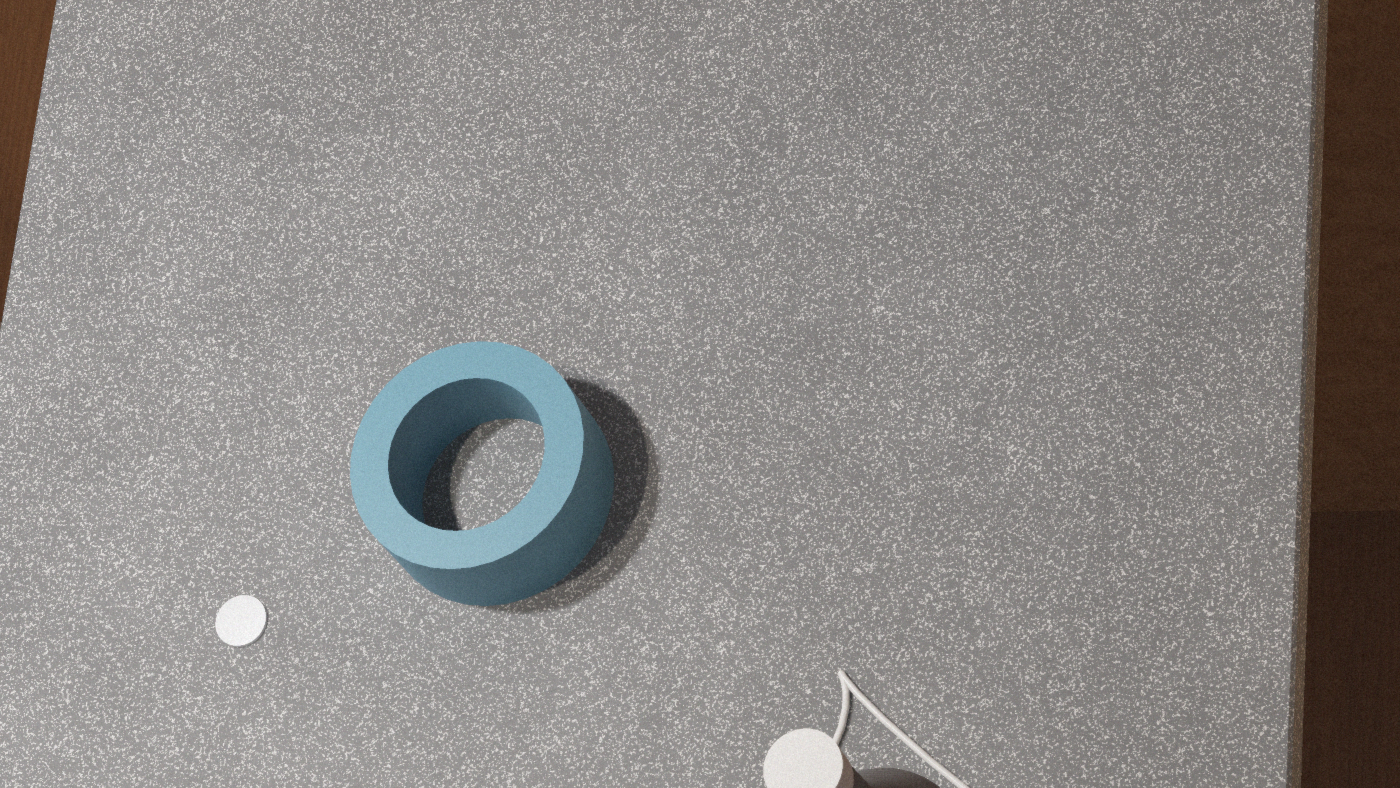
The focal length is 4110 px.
- depth reading for the roll of tape (m): 1.93
- the roll of tape width, estimated (m): 0.11
- point-to-point distance the coin at (241,621)–the roll of tape at (441,415) (m): 0.14
